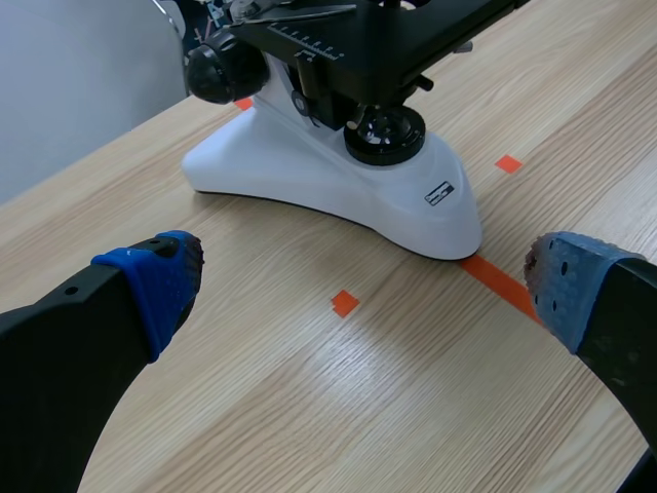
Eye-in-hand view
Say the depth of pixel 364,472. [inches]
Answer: I'd estimate 10.0 inches.
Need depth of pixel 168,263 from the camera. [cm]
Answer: Estimated at 9.9 centimetres.
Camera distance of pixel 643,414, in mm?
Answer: Somewhere near 81 millimetres.
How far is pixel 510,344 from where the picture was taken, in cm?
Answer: Estimated at 28.8 centimetres.
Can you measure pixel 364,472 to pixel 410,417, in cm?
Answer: It's about 4.6 centimetres.
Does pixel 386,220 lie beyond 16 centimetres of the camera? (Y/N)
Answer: Y
